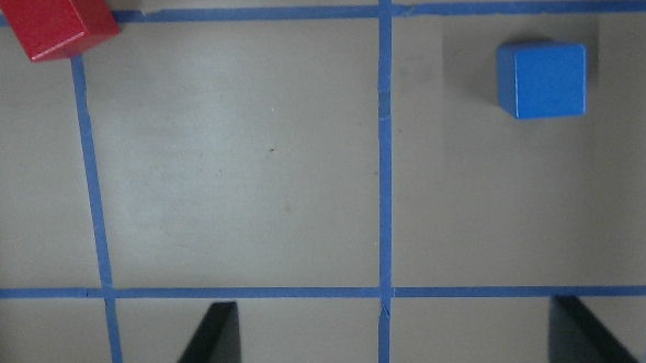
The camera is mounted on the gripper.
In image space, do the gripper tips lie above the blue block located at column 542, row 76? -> No.
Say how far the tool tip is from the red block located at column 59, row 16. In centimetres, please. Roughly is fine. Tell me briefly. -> roughly 32 centimetres
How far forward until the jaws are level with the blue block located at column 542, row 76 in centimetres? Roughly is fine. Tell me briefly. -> 20 centimetres from the fingertips.
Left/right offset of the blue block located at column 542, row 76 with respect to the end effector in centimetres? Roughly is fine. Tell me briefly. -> 12 centimetres right, roughly.
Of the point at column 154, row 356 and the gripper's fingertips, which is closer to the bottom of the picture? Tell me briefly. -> The point at column 154, row 356 is closer to the bottom edge than the gripper's fingertips.
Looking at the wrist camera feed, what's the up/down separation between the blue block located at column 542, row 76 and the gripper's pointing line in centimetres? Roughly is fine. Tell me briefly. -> Shift 7 centimetres up to line up.
